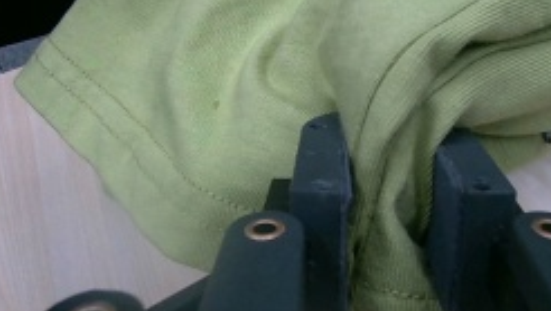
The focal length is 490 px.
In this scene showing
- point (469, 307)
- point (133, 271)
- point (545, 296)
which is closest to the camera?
point (545, 296)

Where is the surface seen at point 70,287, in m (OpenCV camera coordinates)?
(-0.107, 0.070, 0.280)

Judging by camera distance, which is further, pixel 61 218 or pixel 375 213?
pixel 61 218

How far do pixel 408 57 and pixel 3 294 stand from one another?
27.6 cm

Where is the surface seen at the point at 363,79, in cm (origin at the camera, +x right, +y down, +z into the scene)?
(1.7, -1.5, 9.1)

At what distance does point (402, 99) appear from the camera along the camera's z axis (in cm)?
8.3

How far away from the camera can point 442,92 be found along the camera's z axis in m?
0.085

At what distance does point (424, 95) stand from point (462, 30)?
0.013m

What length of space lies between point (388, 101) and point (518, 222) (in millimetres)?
30

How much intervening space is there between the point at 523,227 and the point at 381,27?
4.5 cm

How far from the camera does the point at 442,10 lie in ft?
0.273

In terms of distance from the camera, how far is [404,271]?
0.086 metres

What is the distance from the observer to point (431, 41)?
0.081 metres

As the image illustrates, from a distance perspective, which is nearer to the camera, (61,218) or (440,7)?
(440,7)

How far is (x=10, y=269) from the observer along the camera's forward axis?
29.2 centimetres

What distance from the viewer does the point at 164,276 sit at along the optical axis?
10.78 inches

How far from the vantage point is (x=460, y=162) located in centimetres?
8.0

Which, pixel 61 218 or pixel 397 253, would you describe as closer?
pixel 397 253

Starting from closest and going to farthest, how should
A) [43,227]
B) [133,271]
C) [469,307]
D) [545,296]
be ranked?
1. [545,296]
2. [469,307]
3. [133,271]
4. [43,227]

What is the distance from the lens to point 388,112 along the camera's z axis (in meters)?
0.085

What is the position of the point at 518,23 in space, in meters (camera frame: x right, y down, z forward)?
(0.042, -0.023, 0.079)

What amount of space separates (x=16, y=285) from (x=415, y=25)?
275 mm
